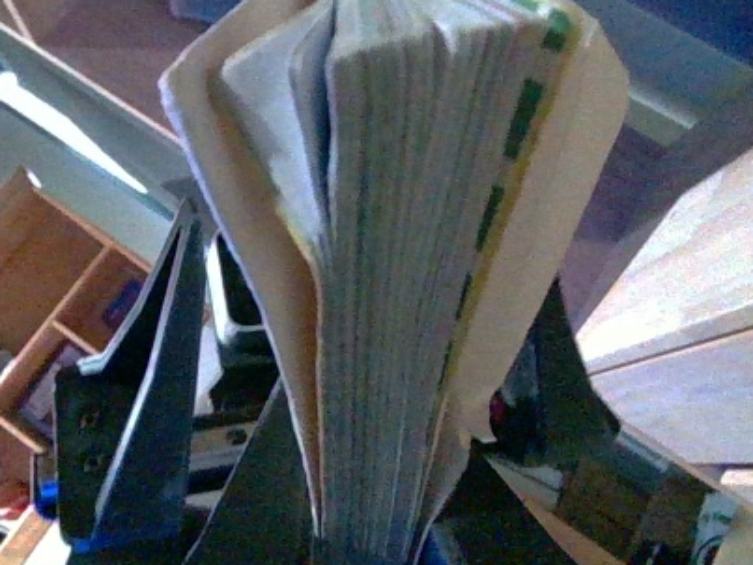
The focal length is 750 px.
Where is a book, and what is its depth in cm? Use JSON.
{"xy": [398, 120], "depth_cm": 6.1}
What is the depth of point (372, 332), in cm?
6.7
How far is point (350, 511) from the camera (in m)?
0.07
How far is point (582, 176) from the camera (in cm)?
7.4
